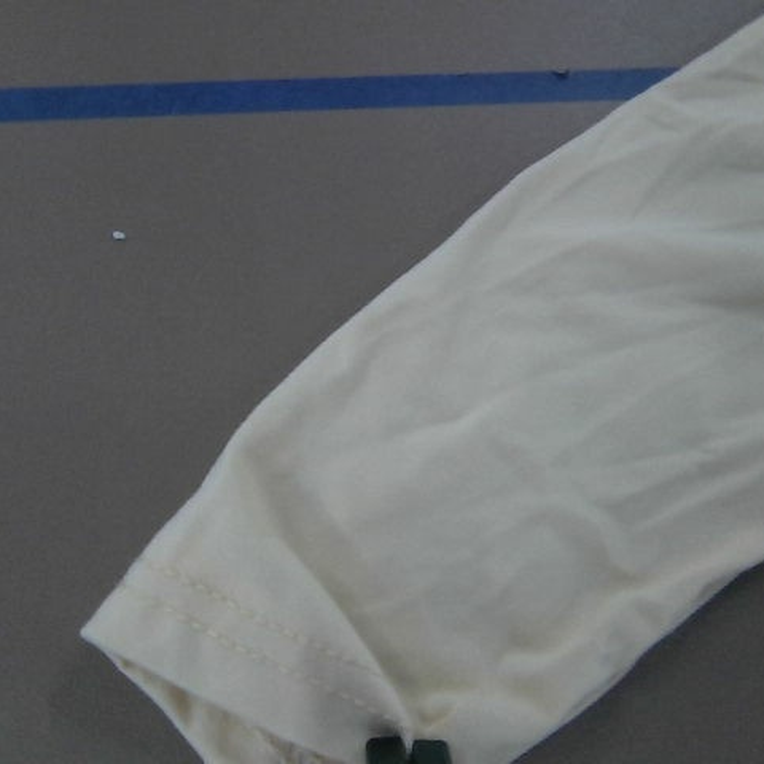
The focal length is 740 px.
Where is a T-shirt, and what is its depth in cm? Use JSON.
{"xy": [597, 409], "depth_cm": 18.6}
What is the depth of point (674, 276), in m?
0.196
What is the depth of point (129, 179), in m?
0.191
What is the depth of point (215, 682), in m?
0.161
